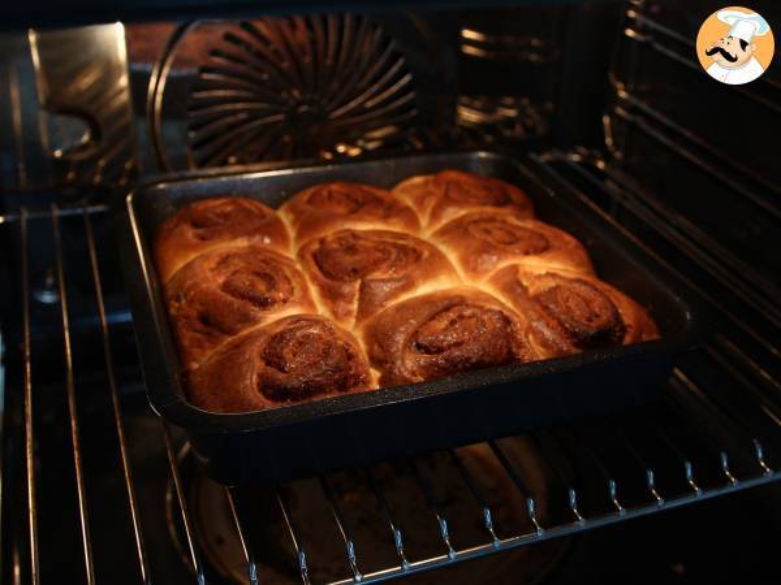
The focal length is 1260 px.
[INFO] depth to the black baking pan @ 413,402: 59 centimeters
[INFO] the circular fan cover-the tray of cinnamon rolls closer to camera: The tray of cinnamon rolls
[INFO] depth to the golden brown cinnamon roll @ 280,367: 62 centimeters
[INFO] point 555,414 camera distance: 63 centimeters
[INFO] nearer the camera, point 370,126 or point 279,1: Point 279,1
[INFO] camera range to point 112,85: 74 centimeters
